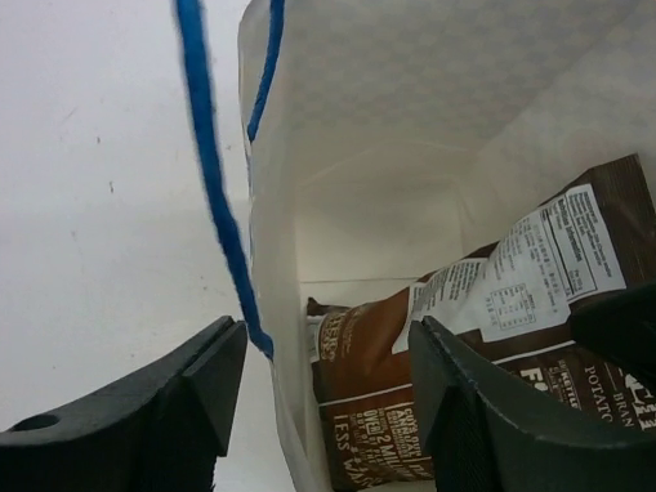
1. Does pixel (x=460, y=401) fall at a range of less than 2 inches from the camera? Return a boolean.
false
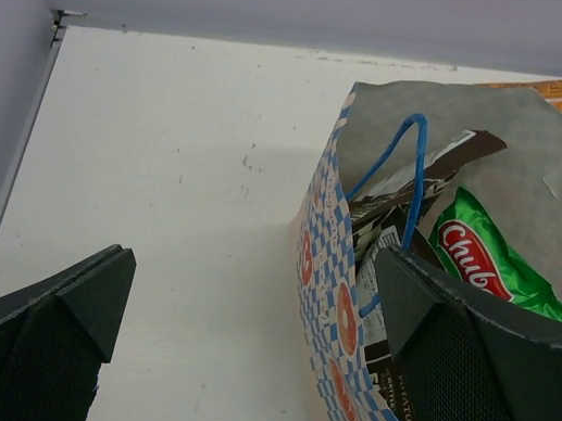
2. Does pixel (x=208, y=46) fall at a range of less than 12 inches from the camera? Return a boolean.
false
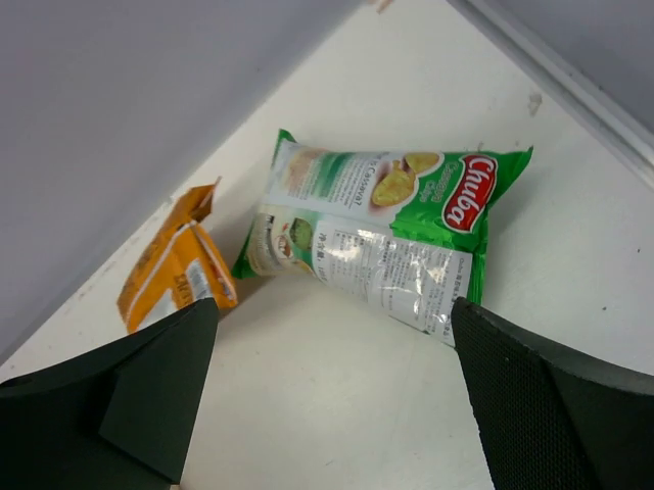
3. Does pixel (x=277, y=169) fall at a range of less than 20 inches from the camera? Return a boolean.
true
